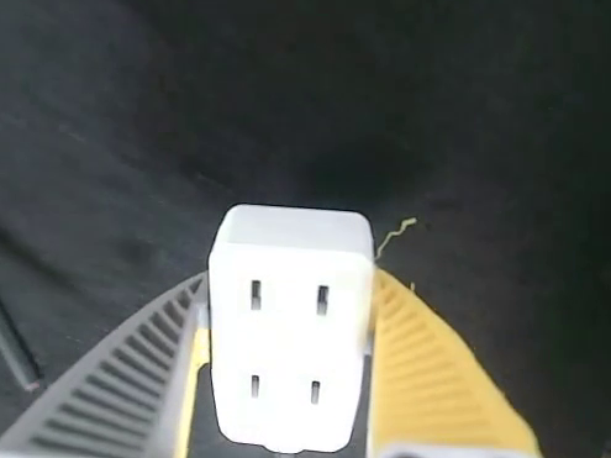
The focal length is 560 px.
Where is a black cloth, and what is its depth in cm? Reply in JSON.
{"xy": [101, 80], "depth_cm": 13.2}
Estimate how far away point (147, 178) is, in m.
0.14
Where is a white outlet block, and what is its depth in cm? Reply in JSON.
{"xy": [291, 272], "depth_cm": 10.9}
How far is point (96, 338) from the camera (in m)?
0.16
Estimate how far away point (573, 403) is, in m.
0.16
